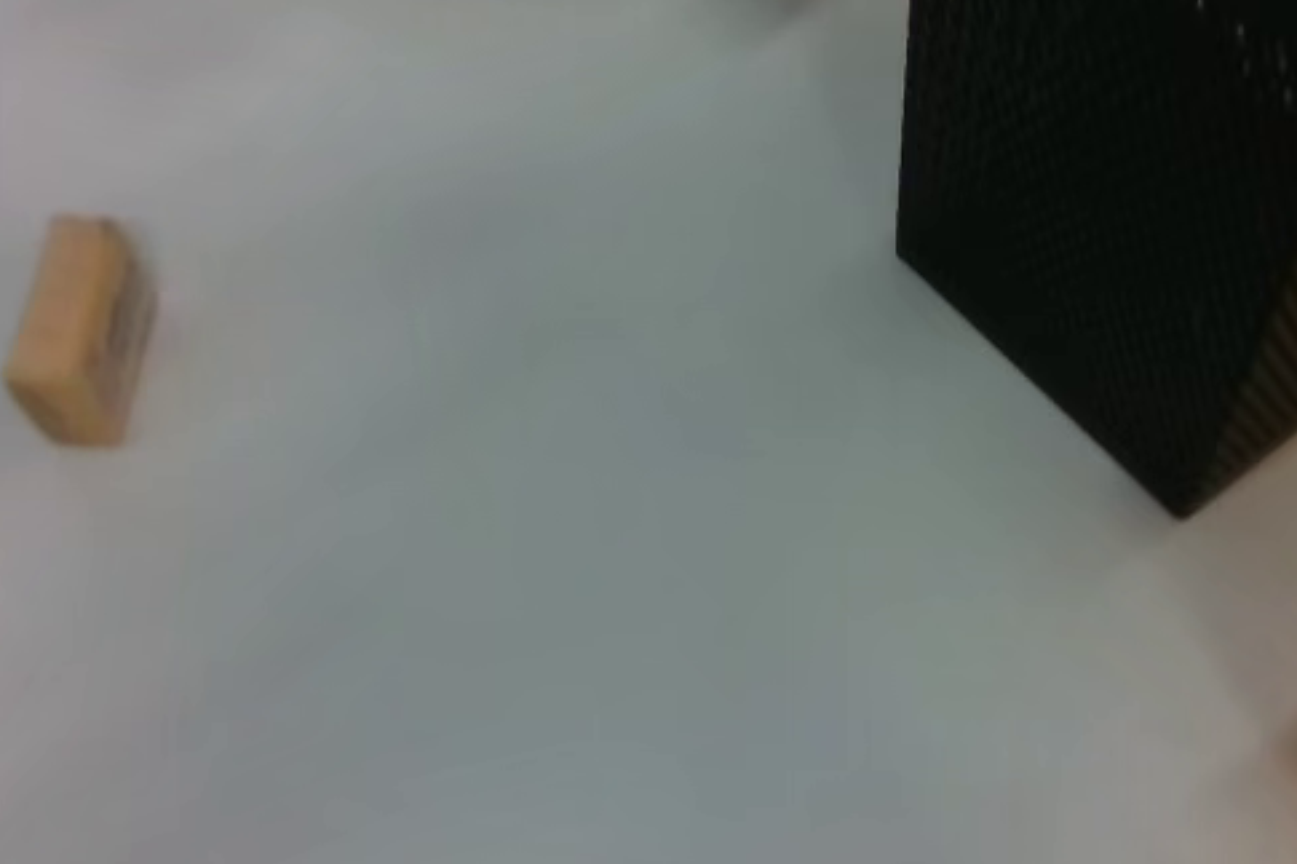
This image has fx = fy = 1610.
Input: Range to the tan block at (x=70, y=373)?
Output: Around 25.2cm.
